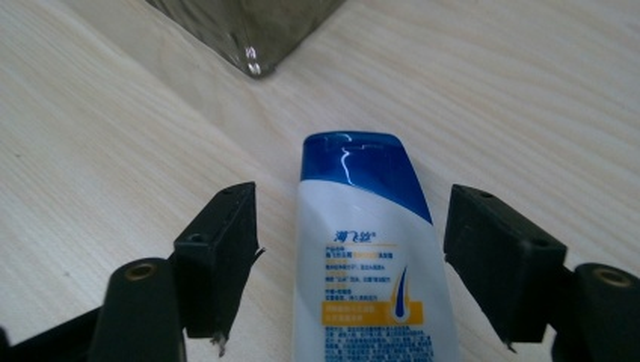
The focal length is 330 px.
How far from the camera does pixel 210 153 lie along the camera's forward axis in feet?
0.532

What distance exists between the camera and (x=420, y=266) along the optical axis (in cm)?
10.6

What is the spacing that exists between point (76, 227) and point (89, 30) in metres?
0.114

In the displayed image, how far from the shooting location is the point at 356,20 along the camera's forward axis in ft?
0.621

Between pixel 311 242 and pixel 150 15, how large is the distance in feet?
0.550

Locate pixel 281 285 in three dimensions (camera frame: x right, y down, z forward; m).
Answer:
(-0.016, 0.045, 0.143)

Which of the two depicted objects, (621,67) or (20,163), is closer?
(20,163)

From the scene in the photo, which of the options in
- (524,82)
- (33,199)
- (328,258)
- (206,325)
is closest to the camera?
(206,325)

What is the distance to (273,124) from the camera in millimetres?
168

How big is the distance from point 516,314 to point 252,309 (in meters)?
0.103

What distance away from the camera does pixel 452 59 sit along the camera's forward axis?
0.182 meters

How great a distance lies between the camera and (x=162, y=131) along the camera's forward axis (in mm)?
165

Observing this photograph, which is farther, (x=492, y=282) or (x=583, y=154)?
(x=583, y=154)

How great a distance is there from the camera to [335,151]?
0.126m

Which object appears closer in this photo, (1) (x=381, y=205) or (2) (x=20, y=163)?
(1) (x=381, y=205)

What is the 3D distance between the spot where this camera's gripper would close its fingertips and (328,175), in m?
0.016

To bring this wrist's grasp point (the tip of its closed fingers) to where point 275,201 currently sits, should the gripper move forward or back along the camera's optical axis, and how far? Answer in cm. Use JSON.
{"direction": "forward", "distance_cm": 4.3}

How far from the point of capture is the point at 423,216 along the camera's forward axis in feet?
0.336

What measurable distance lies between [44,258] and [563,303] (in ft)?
0.622

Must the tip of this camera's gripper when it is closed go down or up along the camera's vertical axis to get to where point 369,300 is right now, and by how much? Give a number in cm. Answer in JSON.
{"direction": "down", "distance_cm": 3.0}

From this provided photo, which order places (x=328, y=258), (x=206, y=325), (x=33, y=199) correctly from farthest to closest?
(x=33, y=199), (x=328, y=258), (x=206, y=325)

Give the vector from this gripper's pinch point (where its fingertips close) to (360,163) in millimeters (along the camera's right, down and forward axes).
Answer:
(6, -15, 11)

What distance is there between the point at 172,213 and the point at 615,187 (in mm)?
214

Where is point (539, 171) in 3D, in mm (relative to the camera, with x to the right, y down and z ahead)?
(110, -5, 162)

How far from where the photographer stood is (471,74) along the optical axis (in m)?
0.179

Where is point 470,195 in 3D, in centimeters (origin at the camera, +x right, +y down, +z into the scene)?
(4.1, 0.4, 8.8)
